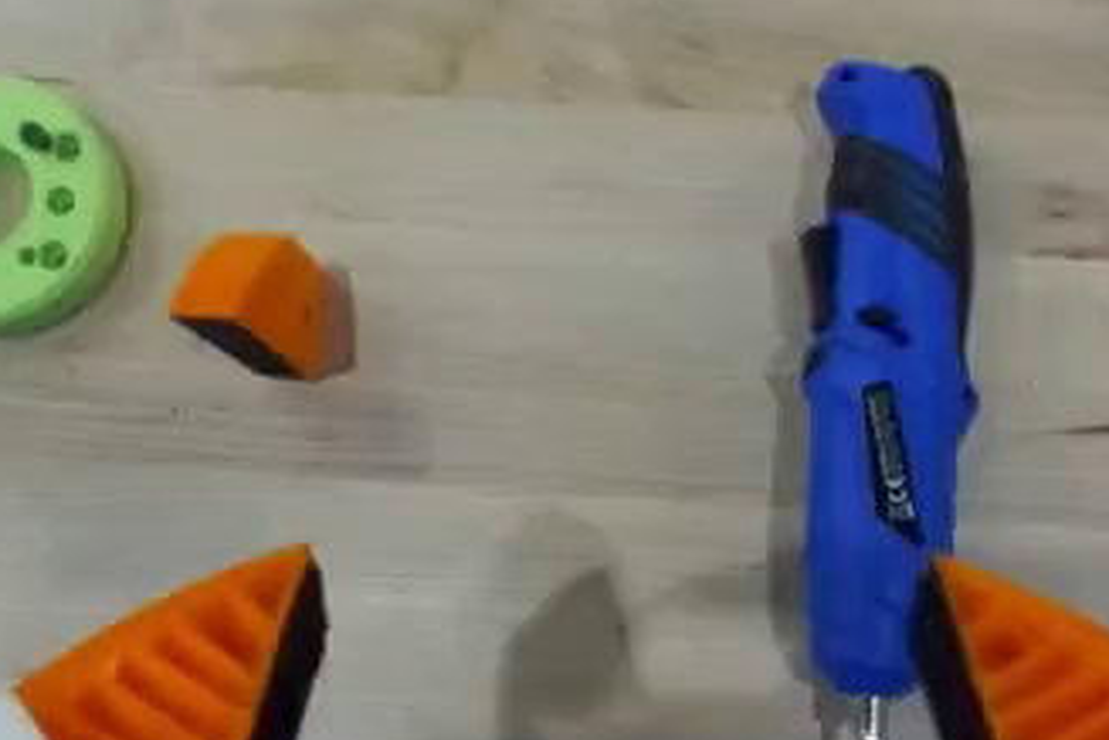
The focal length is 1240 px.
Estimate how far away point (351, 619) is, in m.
0.423
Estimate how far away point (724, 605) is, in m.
0.418
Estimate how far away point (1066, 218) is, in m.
0.426
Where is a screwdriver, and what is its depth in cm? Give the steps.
Pixel: (890, 252)
Edge pixels: (883, 65), (893, 696)
Apparent size = √((893 - 883)² + (696 - 65)²) = 631 px
Physical size ≈ 20.1 cm
Depth = focal length · physical size / apparent size = 1240 · 20.1 / 631 = 39.5 cm
